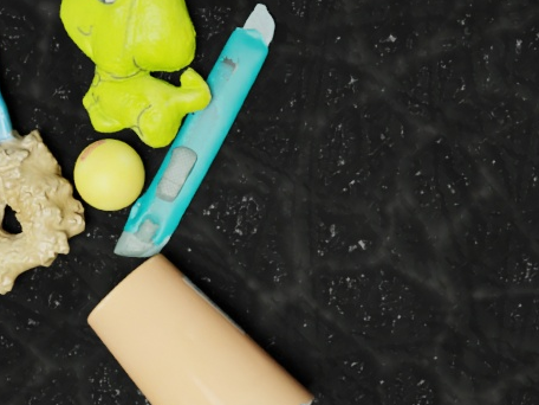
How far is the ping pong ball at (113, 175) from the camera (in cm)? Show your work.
Edge pixels: (109, 138), (109, 211)
Physical span ≈ 4.2 cm
Span in the image = 211 - 138 = 73 px
Focal length ≈ 1080 px
Distance = focal length × physical span / span in the image = 1080 × 4.2 / 73 = 62.1 cm
